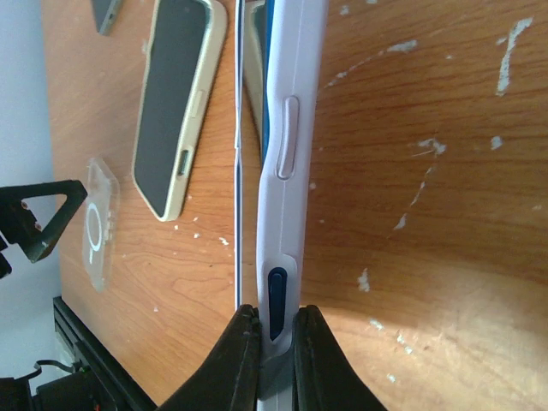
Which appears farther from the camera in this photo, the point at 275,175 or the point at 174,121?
the point at 174,121

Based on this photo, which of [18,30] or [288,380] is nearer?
[288,380]

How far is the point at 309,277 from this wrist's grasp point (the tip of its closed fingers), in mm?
66

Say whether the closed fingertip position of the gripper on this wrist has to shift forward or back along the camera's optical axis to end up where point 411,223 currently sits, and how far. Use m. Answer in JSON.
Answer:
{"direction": "forward", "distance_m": 0.025}

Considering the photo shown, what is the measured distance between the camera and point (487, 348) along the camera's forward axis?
10.6 centimetres

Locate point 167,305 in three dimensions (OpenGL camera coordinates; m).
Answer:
(-0.088, -0.084, -0.278)

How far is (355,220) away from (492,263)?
0.05 metres

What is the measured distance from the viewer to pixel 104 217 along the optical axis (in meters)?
0.35

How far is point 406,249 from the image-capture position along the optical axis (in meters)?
0.12

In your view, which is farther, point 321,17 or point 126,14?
point 126,14

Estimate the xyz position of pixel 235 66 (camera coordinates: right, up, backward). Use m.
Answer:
(-0.021, 0.078, -0.188)

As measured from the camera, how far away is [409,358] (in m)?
0.12

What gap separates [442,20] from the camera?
10.8 cm

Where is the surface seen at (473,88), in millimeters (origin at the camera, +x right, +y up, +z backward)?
(62, 36, -103)

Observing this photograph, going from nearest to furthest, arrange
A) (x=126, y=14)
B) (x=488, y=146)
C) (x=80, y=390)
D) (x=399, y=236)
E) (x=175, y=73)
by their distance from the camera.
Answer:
(x=488, y=146)
(x=399, y=236)
(x=175, y=73)
(x=126, y=14)
(x=80, y=390)

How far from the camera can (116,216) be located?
13.92 inches

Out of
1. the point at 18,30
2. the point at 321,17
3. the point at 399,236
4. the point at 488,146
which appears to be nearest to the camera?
the point at 321,17

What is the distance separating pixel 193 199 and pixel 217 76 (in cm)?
8.3

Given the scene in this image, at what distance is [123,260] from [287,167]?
1.081ft

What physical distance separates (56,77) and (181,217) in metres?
0.43

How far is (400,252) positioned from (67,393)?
0.46 m

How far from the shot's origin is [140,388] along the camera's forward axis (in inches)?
13.82

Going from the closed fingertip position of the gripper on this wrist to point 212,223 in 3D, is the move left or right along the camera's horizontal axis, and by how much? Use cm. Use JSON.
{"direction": "left", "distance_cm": 4.1}

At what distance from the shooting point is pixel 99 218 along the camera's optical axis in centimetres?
36.7

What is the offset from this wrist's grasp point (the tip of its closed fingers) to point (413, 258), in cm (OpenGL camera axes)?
(4.9, 1.3, -2.6)

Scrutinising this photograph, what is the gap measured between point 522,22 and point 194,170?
186 millimetres

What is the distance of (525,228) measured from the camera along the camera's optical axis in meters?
0.10
